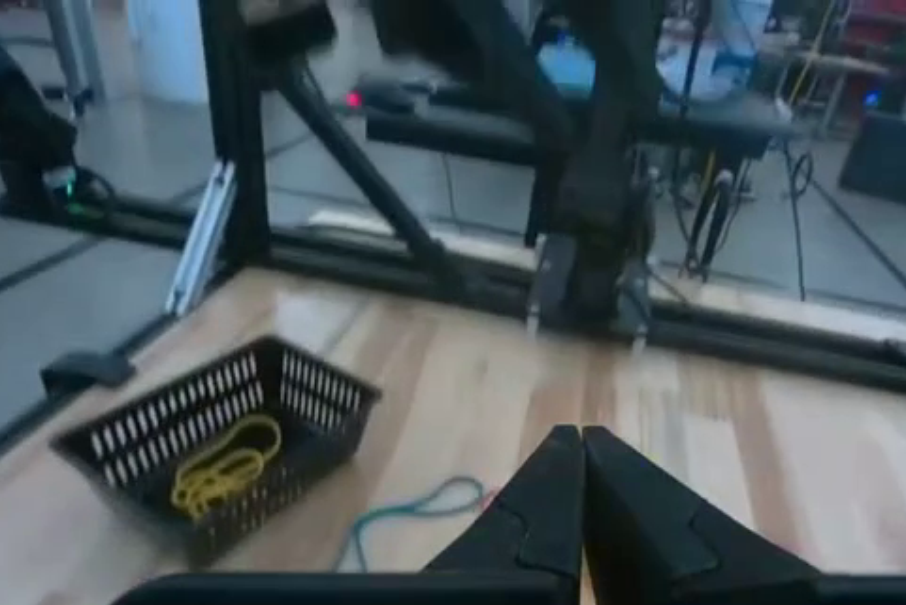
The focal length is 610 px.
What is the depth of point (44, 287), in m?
1.94
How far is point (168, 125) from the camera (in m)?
3.37
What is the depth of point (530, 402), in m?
0.51
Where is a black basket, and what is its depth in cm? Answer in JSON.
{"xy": [270, 379], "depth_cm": 44.5}
